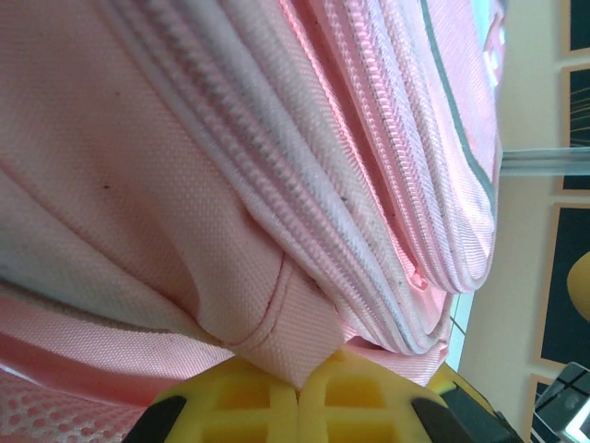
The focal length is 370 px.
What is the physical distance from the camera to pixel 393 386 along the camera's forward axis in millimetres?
68

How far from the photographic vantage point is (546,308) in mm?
675

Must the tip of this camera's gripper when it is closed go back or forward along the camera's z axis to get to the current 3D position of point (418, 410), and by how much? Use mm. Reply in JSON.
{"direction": "back", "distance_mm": 34}

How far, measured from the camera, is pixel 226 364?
0.251ft

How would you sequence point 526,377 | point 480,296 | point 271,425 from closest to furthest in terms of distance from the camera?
point 271,425
point 526,377
point 480,296

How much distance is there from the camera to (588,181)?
0.735 m

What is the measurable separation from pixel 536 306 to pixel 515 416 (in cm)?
20.1

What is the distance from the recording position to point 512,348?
0.675 metres

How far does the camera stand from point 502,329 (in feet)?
2.283

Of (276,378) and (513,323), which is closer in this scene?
(276,378)

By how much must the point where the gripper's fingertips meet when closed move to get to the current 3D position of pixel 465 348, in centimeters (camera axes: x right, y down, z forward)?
(32.3, 20.1, 59.0)

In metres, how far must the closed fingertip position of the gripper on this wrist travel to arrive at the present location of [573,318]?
0.761

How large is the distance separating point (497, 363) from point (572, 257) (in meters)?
0.250

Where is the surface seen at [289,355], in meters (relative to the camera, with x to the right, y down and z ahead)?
(-0.001, 0.026, 0.072)

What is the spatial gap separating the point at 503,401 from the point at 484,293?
19.8 centimetres

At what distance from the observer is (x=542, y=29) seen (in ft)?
1.810

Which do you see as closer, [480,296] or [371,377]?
[371,377]

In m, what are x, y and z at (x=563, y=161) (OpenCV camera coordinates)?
(0.570, -0.132, 0.760)

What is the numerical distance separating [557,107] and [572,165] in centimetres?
15.3

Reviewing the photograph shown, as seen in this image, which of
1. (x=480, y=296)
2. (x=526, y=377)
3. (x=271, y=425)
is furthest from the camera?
(x=480, y=296)

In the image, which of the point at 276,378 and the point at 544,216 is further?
the point at 544,216

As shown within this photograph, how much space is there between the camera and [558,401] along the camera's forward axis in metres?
0.217

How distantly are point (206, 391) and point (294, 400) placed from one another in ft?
0.054

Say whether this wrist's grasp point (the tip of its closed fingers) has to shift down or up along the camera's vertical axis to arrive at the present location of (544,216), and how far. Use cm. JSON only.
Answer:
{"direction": "up", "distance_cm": 4.9}

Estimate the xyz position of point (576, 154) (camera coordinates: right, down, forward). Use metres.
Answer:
(0.583, -0.142, 0.743)

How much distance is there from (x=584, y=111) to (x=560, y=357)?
44.4 cm

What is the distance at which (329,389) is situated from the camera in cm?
7.1
